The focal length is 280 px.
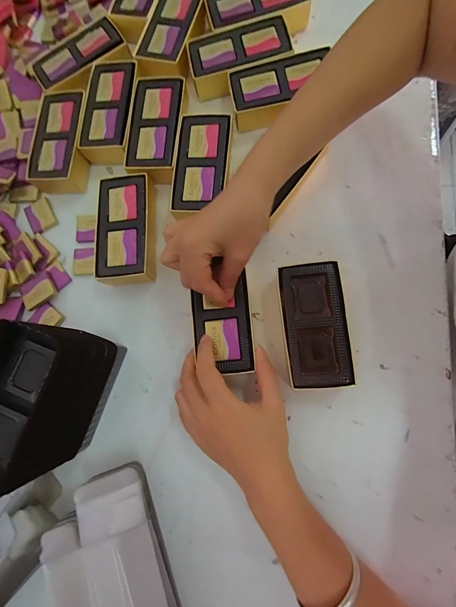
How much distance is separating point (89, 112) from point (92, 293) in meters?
0.212

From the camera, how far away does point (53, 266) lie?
33.0cm

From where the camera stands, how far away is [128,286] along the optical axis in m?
0.321

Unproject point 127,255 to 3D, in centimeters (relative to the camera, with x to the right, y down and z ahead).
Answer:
(-10.4, -4.9, 29.4)

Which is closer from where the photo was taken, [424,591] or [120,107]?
[424,591]

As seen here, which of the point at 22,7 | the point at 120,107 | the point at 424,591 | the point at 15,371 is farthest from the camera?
the point at 22,7

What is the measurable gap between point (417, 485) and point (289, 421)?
12.2 cm

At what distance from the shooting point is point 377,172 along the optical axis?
30.9 cm

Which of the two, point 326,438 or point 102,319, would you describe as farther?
point 102,319

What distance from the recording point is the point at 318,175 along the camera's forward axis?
0.318 metres

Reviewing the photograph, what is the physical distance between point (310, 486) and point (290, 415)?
0.210ft

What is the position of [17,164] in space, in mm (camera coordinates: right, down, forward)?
(-262, -172, 353)

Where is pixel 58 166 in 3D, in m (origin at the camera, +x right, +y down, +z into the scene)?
(-0.192, -0.155, 0.321)

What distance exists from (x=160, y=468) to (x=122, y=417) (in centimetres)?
6.4

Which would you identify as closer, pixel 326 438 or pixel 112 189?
pixel 326 438

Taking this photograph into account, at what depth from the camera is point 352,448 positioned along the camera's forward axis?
0.266 metres

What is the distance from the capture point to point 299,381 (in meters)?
0.254

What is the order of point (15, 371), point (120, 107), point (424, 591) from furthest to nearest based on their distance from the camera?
point (120, 107) → point (424, 591) → point (15, 371)

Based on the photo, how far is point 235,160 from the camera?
0.330 metres

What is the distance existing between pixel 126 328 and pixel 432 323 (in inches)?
12.36

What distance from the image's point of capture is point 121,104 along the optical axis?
328 millimetres

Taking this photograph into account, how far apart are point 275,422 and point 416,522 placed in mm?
153

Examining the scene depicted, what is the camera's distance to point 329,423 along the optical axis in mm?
271
